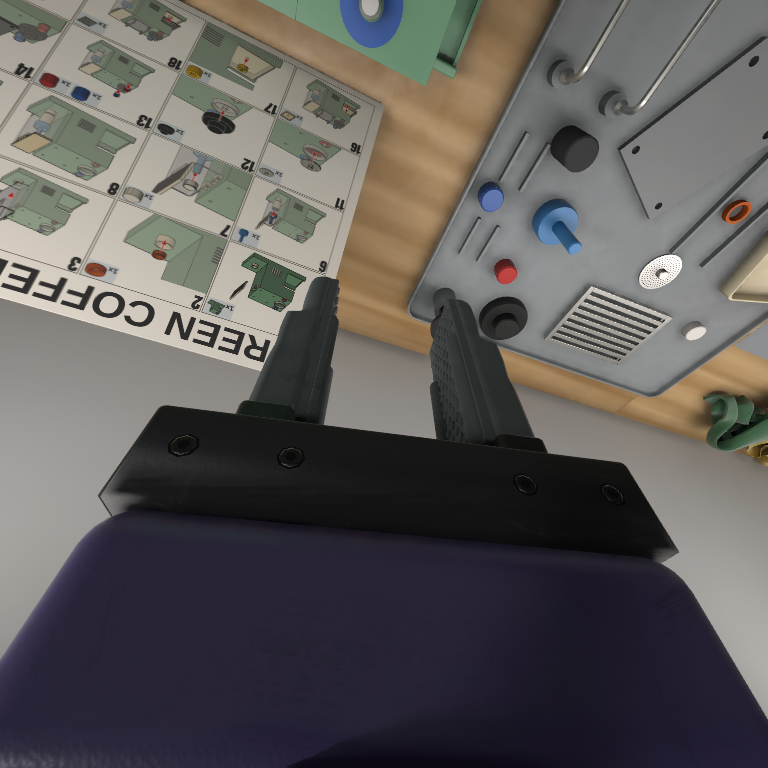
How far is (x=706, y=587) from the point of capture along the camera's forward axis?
1.629ft

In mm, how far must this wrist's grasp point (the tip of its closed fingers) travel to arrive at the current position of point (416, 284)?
373

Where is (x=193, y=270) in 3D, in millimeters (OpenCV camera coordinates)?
(-146, -87, 271)

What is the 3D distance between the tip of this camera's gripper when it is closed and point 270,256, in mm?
187

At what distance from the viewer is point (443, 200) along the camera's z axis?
429 mm

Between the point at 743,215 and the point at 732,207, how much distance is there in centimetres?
2.1

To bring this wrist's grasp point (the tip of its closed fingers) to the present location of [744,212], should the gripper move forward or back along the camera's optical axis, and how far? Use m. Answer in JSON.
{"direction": "forward", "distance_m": 0.268}

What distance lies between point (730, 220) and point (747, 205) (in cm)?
1.9

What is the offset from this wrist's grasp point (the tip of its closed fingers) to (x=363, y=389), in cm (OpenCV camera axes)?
(-3.1, 3.6, 35.7)

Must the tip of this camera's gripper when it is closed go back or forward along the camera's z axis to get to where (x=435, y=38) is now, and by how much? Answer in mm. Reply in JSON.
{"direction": "forward", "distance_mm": 24}

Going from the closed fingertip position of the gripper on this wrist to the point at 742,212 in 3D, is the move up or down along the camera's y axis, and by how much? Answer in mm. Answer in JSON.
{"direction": "up", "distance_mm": 176}

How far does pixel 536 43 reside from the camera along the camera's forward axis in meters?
0.325

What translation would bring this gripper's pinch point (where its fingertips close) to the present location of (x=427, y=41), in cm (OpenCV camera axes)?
(2.0, -14.2, 2.5)

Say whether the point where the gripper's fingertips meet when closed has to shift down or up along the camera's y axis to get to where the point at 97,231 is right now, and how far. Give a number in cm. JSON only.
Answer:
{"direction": "up", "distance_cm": 8.2}

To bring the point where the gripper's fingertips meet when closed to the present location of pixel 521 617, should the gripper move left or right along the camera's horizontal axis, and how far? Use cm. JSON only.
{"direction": "right", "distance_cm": 1.7}

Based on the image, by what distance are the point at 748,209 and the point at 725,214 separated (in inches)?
0.85

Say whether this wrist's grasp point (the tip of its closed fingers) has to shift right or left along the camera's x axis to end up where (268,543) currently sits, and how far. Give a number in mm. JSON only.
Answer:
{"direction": "left", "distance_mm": 18}

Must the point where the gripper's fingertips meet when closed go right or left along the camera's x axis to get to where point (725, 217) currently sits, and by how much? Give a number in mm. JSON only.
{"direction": "right", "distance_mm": 405}

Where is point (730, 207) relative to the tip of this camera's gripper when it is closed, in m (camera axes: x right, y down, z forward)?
(0.405, -0.179, 0.265)

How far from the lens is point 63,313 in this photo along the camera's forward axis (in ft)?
0.784
